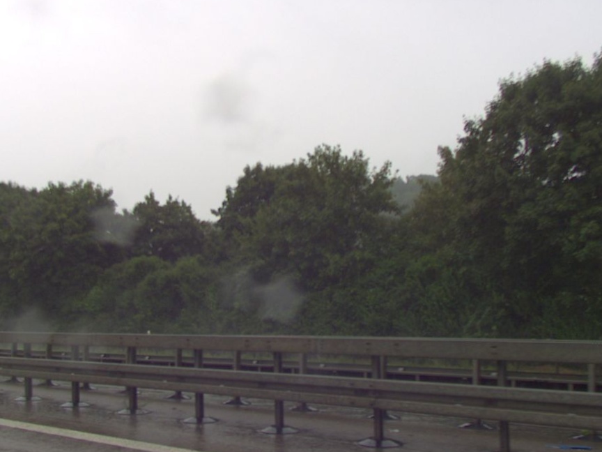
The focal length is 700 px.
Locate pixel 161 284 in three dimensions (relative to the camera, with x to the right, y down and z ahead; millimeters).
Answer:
(-8314, 3367, 40757)

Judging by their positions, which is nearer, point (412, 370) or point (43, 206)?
point (412, 370)

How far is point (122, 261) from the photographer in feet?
160

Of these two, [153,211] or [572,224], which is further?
[153,211]

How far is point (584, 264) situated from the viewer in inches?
1125

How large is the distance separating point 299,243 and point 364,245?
3.21 meters

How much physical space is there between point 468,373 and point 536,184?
20286 mm

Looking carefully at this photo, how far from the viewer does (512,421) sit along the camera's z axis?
251 inches

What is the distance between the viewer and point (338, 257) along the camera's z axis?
35361 millimetres

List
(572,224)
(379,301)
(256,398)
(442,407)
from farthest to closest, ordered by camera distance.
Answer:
(379,301) → (572,224) → (256,398) → (442,407)

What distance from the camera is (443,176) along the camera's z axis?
130 feet

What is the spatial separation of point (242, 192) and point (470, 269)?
1763 cm

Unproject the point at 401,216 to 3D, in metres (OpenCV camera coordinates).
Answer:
(4.98, -0.42, 36.32)

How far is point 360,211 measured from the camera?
126 ft

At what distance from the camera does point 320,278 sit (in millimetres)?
34657

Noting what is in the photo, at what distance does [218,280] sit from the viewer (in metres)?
39.5

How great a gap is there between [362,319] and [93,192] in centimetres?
2490

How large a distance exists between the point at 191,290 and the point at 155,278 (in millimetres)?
2985

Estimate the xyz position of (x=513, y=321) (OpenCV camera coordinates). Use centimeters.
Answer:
(874, 395, 3014)

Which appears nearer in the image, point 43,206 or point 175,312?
point 175,312

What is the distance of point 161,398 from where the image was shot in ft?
28.8

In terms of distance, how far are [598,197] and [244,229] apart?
1688cm

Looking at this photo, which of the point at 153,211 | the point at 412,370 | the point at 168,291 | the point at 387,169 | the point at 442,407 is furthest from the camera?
the point at 153,211
